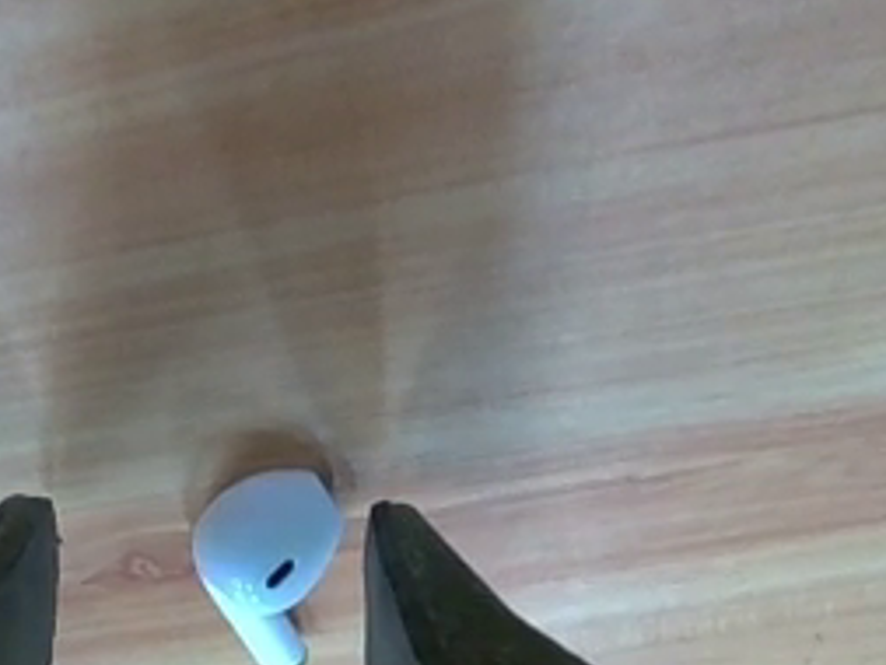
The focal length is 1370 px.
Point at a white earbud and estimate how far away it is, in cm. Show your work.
Position in the image: (264, 540)
Edges: (193, 545), (317, 582)
Apparent span = sqrt((317 - 193)^2 + (582 - 545)^2) = 129 px
Physical span: about 1.5 cm
Depth = focal length * physical span / apparent span = 1370 * 1.5 / 129 = 15.9 cm
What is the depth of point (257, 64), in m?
0.125
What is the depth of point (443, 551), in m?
0.127
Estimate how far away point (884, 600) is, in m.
0.171
